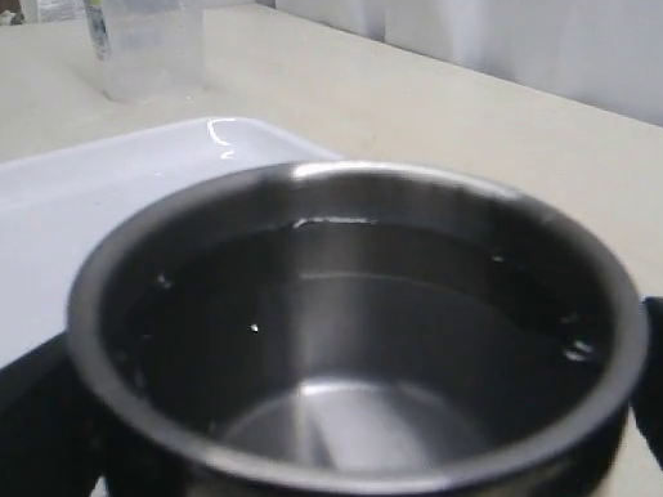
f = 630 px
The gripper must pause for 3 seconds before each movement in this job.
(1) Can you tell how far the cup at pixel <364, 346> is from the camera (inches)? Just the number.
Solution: 5.1
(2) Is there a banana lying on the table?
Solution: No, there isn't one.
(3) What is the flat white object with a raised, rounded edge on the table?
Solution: It is a white tray.
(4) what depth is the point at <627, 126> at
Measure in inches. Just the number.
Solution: 14.7
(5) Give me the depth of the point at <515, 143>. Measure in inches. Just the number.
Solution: 13.8
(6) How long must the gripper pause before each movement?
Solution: It must pause for 3 seconds.
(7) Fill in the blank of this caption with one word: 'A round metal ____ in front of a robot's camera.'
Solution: Container
